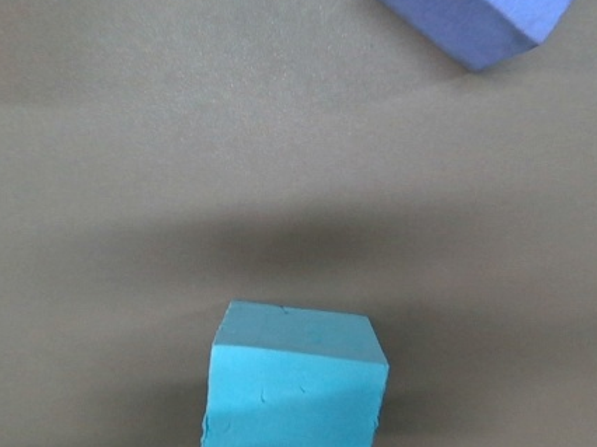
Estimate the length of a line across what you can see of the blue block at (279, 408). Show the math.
True size ≈ 5.9 cm
Opposite edges: (208, 400), (378, 420)
Size in pixels = √((378 - 208)² + (420 - 400)²) = 171 px
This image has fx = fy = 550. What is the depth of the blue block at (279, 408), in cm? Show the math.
Distance from the camera = focal length · true size / size in pixels = 550 · 5.9 / 171 = 19.0 cm
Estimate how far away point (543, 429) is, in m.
0.26
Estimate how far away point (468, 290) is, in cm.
24.3
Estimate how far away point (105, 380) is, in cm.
23.9
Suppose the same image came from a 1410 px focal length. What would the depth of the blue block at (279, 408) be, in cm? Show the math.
Distance from the camera = focal length · true size / size in pixels = 1410 · 5.9 / 171 = 48.6 cm
